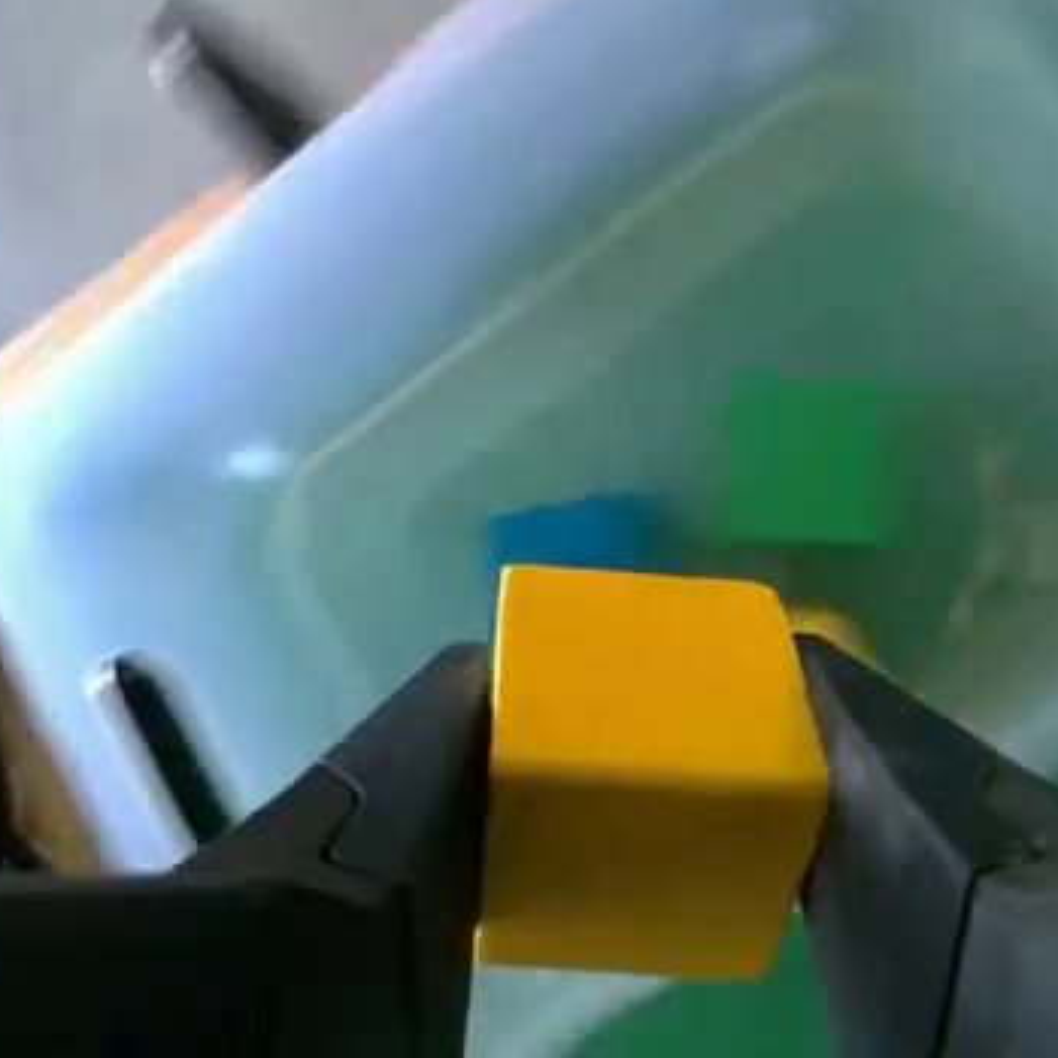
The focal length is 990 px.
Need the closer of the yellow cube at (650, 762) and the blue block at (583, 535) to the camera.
the yellow cube

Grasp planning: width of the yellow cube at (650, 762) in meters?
roughly 0.029 m

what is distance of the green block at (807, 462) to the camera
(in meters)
roughly 0.195 m

